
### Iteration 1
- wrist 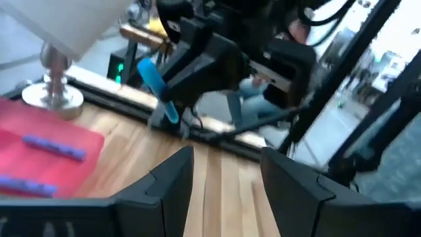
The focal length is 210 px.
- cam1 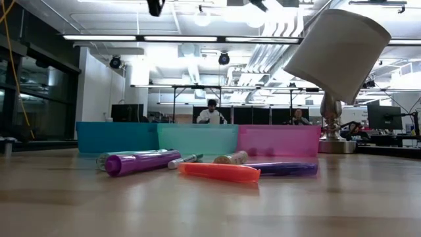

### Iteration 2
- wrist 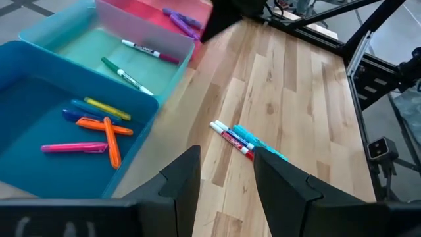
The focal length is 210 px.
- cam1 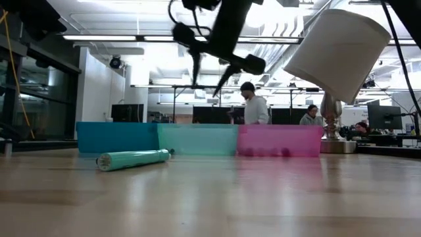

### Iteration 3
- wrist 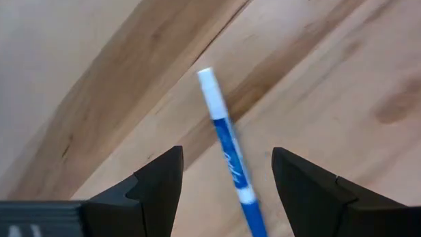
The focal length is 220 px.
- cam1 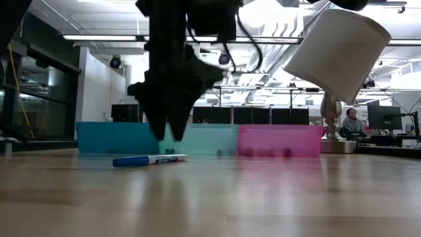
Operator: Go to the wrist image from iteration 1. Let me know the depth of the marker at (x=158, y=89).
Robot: approx. 183 millimeters
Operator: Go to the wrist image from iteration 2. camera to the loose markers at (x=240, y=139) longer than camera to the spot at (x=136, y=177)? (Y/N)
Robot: Y
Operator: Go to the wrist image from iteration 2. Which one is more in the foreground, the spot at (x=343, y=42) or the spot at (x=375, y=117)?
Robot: the spot at (x=343, y=42)
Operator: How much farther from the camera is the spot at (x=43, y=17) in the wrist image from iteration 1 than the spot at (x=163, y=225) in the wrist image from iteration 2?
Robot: 284 millimeters
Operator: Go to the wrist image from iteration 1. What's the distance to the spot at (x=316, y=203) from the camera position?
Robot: approx. 61 millimeters
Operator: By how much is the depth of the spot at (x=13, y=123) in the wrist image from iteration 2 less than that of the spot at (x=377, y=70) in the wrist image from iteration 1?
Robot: 3845 millimeters
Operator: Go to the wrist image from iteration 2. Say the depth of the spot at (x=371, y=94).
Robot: approx. 817 millimeters
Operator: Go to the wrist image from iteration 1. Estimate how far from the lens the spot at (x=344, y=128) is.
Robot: approx. 3886 millimeters
